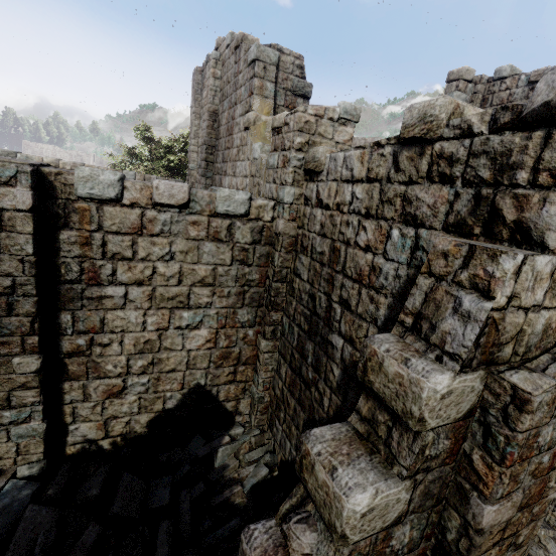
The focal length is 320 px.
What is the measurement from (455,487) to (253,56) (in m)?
11.0

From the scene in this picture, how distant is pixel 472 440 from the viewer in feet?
8.66

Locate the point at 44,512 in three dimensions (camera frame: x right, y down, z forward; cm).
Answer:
(-358, 361, 512)

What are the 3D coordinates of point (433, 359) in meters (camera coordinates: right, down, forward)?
(1.26, 0.65, 2.54)

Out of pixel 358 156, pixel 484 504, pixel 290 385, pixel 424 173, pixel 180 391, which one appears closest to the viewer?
pixel 484 504

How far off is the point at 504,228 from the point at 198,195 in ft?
16.1

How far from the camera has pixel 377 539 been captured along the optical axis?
258cm

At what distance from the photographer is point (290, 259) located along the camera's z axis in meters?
6.81

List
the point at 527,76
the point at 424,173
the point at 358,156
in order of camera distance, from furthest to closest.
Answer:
the point at 527,76 > the point at 358,156 > the point at 424,173

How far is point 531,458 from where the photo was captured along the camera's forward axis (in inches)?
101

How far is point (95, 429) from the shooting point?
6644mm

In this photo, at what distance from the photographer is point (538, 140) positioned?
2539mm

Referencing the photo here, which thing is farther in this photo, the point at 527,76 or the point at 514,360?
the point at 527,76

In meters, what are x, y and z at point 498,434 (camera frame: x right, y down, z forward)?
(1.74, 1.23, 2.45)

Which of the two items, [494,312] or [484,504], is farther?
[484,504]

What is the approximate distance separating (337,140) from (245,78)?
5885 millimetres

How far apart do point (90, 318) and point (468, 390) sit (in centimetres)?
604

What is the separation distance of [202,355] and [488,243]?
19.2 feet

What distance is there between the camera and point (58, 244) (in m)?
5.49

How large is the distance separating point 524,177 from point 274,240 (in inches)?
186

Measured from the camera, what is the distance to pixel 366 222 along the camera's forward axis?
15.0 feet

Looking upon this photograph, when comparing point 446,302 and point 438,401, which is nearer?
point 438,401

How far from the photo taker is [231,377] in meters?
7.52
